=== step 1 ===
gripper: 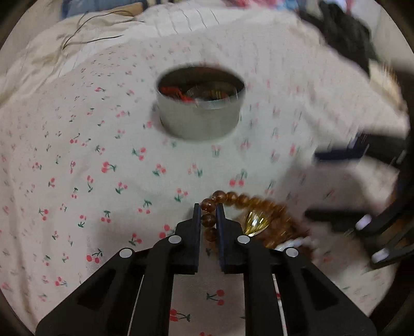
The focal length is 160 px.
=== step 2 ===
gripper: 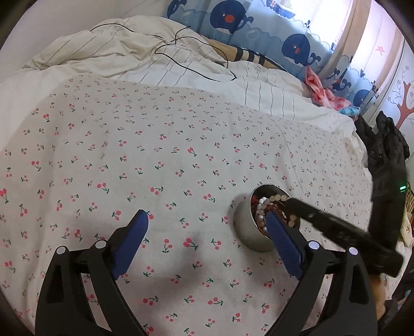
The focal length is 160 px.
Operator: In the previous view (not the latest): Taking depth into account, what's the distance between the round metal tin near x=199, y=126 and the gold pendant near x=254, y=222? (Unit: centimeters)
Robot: about 10.1 centimetres
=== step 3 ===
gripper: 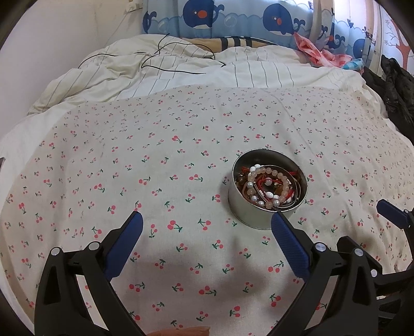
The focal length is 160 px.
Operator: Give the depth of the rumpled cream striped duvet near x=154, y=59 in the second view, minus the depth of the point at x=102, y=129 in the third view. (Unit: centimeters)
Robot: 15.4 centimetres
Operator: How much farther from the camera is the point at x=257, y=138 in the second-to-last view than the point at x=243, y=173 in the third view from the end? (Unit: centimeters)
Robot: 22.3 centimetres
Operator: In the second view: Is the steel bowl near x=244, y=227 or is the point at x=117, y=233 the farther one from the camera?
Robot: the steel bowl near x=244, y=227
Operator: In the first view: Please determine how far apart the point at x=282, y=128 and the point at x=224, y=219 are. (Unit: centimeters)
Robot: about 13.9 centimetres
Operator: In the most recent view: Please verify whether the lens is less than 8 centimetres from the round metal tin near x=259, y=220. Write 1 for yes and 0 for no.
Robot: 0
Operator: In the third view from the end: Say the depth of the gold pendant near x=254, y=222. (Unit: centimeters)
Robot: about 12.0 centimetres
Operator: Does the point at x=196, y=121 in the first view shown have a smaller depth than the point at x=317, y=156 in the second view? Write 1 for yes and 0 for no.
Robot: 1
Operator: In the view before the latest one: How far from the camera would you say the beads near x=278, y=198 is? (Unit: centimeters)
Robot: about 21.5 centimetres
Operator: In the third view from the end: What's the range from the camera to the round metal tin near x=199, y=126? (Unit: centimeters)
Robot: about 15.3 centimetres
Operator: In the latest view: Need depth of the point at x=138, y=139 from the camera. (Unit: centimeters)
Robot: about 28.4 centimetres
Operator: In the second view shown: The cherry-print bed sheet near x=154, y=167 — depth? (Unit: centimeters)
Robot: about 23.2 centimetres
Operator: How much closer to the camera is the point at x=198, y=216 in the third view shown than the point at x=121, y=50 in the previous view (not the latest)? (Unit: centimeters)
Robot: 21.5 centimetres
